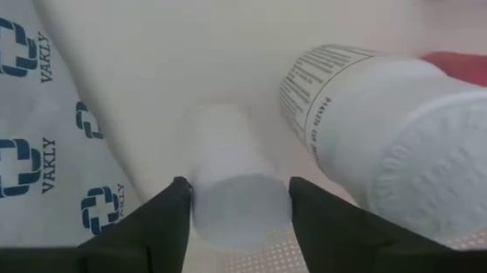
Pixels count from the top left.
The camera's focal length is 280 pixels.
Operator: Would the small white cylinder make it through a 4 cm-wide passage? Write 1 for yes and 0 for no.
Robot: 1
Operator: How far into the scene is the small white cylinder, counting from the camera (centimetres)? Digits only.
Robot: 9.1
